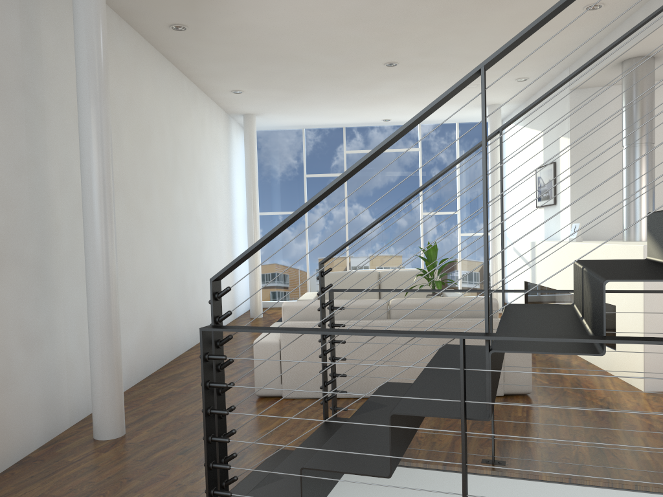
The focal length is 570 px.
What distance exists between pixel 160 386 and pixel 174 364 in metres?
0.64

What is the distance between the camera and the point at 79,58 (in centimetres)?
267

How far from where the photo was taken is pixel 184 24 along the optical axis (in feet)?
12.7

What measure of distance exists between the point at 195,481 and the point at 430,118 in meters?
5.99

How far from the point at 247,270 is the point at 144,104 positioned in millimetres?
3691

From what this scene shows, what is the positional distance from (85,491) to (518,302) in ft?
15.4

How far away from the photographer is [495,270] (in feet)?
21.9

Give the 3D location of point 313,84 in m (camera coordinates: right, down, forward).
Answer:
(-0.18, -1.71, 5.49)

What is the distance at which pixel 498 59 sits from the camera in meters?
1.34

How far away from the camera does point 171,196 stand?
4.62 meters

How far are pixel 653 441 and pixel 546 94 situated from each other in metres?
1.60

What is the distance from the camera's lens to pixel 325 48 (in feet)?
14.6

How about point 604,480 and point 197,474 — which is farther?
point 197,474

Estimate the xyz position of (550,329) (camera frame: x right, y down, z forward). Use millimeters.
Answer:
(612, 185, 1607)

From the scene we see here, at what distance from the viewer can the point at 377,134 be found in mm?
7701

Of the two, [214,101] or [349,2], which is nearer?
[349,2]

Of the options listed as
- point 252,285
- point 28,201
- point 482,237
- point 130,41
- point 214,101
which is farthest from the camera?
point 482,237

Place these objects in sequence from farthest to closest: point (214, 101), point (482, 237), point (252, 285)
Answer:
point (482, 237) > point (252, 285) > point (214, 101)

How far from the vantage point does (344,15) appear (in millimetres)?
3796

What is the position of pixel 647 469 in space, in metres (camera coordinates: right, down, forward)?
(1.23, 0.80, 2.24)

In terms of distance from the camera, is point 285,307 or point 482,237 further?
point 482,237

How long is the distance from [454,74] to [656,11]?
3434 mm

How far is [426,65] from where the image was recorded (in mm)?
4988
